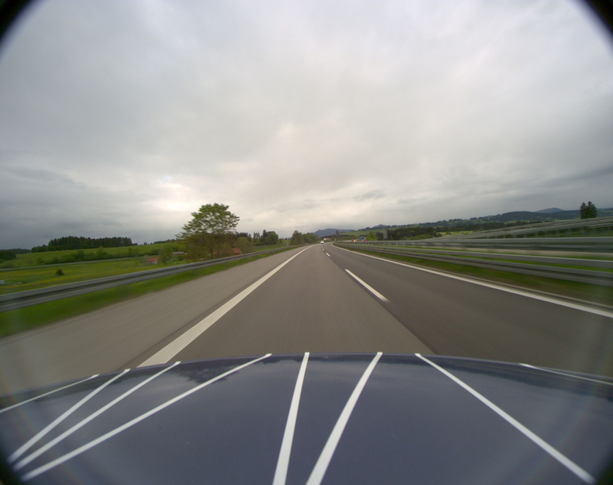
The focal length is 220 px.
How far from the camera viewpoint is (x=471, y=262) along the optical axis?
868 cm

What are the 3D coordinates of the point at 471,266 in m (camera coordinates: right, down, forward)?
(6.61, 0.88, 8.67)

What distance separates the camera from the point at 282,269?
13461mm

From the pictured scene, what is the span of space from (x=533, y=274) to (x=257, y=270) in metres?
12.1

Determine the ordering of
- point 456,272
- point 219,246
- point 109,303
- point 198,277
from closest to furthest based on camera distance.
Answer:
point 109,303 → point 456,272 → point 198,277 → point 219,246

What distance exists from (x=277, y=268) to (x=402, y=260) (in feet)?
28.2

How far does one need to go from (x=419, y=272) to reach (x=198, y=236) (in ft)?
88.6

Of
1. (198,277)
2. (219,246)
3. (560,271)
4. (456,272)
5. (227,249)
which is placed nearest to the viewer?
(560,271)

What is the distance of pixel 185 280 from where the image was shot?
9.57 m

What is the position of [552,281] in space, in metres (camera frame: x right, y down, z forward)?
(6.55, 0.98, 5.76)

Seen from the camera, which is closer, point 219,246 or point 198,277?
point 198,277

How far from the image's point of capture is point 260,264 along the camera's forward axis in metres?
16.6

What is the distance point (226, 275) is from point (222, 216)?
16.7m

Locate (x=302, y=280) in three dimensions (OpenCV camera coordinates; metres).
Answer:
(-0.22, 1.55, 9.45)

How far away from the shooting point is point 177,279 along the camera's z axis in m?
9.29

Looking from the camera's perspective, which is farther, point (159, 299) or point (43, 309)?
point (159, 299)

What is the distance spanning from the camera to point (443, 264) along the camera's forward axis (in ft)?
35.5

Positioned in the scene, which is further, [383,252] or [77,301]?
[383,252]

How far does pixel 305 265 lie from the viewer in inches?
591

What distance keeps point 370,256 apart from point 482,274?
523 inches

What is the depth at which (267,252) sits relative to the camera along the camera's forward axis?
26433 millimetres

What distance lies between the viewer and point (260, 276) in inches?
423

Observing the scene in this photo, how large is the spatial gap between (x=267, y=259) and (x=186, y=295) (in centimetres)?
1440
